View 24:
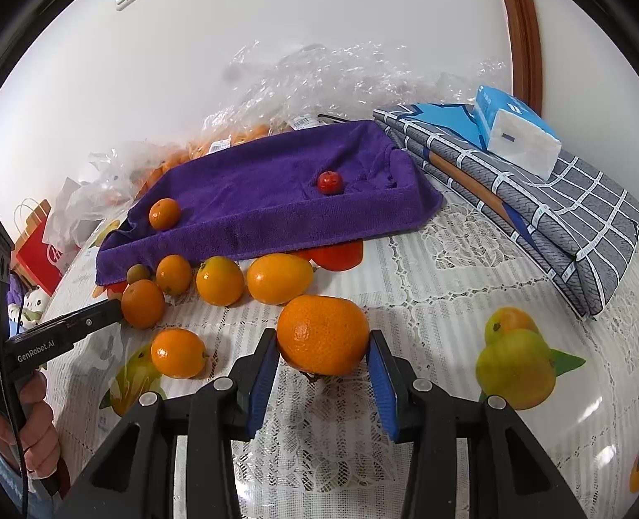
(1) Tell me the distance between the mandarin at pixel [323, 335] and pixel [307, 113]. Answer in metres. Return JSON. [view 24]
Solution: {"answer_m": 0.38}
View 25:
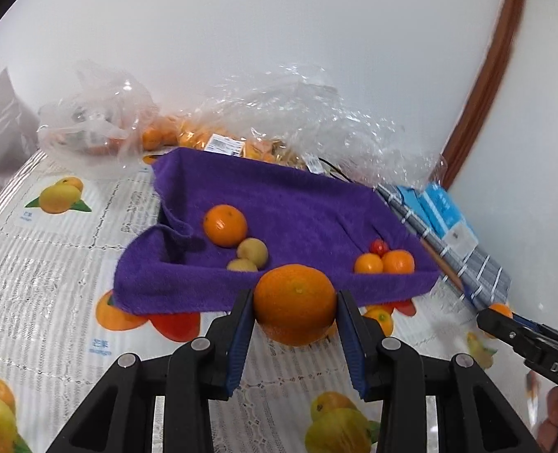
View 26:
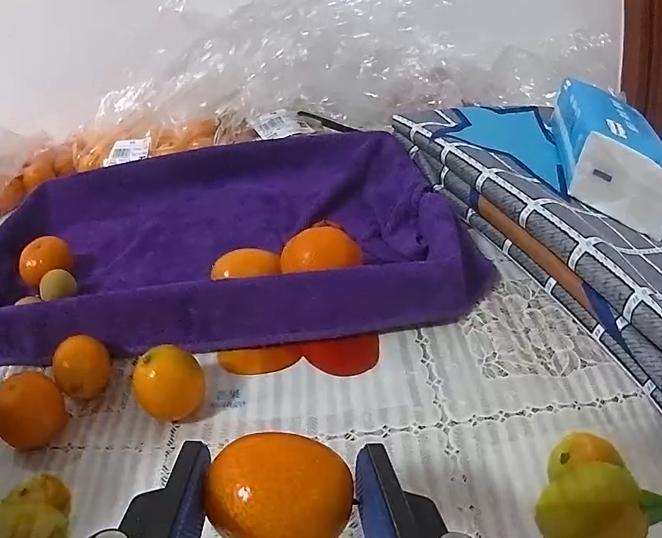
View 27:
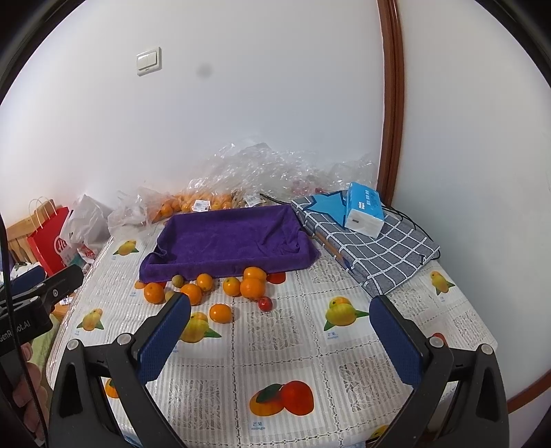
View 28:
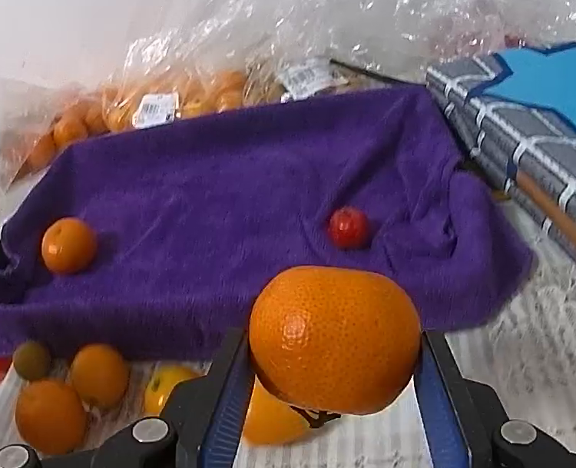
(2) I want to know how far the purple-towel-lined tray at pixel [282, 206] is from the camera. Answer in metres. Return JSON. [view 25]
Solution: {"answer_m": 0.34}
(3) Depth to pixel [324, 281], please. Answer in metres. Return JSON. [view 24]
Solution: {"answer_m": 0.17}
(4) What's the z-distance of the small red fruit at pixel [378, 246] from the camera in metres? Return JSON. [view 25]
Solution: {"answer_m": 0.31}
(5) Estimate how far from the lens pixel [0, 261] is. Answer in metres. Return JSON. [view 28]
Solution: {"answer_m": 0.31}
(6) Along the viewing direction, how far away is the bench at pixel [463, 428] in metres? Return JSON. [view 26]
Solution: {"answer_m": 0.19}
